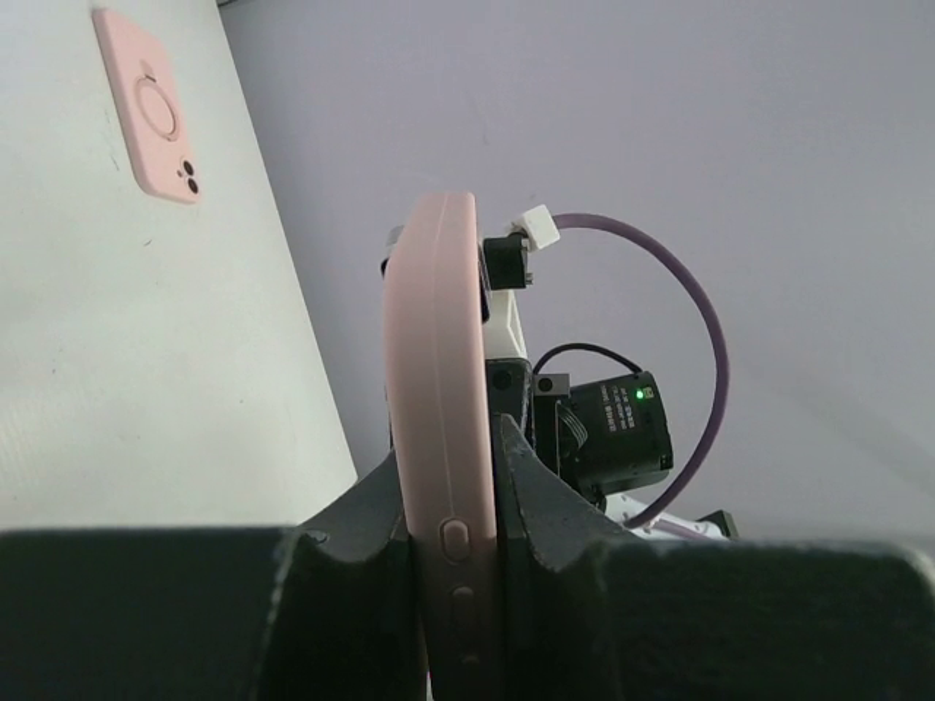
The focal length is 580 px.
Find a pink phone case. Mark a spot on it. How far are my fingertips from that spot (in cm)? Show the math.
Where the fingertips would meet: at (464, 425), depth ≈ 14.9 cm
Pink phone case: at (433, 342), depth ≈ 7.4 cm
Forward = object depth - fingertip depth = 7.4 - 14.9 = -7.5 cm
Right of the fingertips ≈ -0.3 cm
Down from the fingertips ≈ -1.9 cm
Distance = √(forward² + right² + down²) = √((-7.5)² + (-0.3)² + (-1.9)²) = 7.7 cm
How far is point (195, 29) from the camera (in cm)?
65.2
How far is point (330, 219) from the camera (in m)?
0.81
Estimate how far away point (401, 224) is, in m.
0.81
